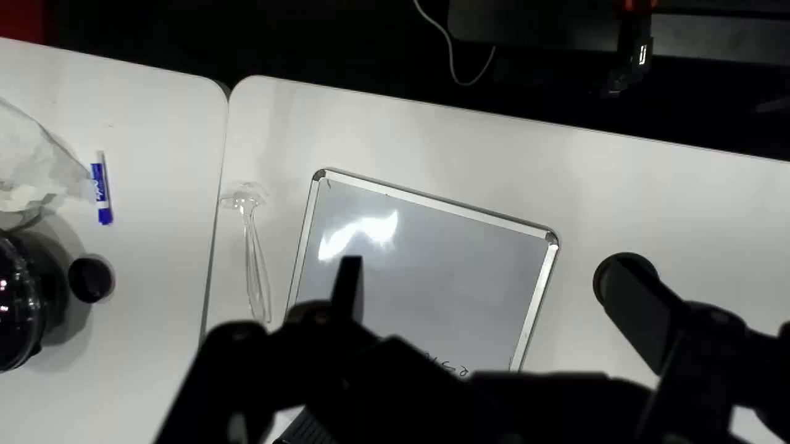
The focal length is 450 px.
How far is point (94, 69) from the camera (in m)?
0.690
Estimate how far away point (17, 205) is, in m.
0.684
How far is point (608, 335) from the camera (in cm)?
60.7
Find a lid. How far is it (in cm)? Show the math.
Pixel: (20, 287)
Endpoints: (21, 245), (21, 364)
Size in pixels = 364 - 245 = 119 px
Real size ~ 18.1 cm
Depth = focal length * real size / size in pixels = 450 * 18.1 / 119 = 68.4 cm
